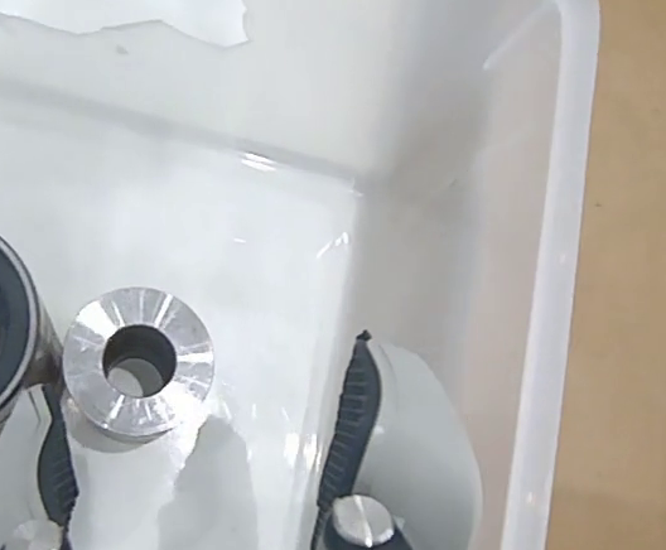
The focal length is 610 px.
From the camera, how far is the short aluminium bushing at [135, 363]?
159 mm
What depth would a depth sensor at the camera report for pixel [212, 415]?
198 mm
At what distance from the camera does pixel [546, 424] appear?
124 mm
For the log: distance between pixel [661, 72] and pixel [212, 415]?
248 mm
